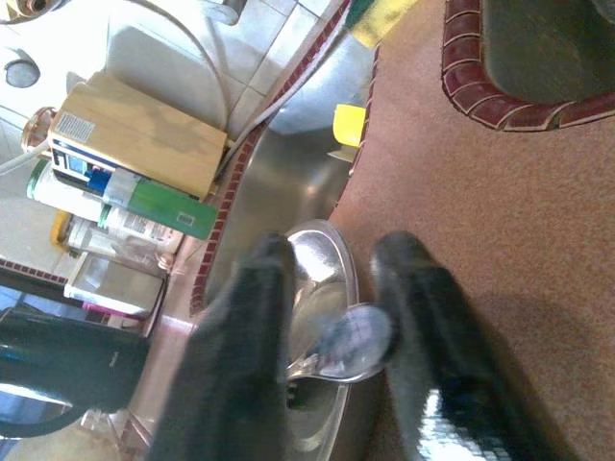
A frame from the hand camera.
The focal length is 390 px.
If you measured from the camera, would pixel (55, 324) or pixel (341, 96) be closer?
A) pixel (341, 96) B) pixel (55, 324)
A) pixel (341, 96)
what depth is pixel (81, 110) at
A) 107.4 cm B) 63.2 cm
B) 63.2 cm
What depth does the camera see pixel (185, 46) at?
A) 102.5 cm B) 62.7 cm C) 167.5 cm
B) 62.7 cm
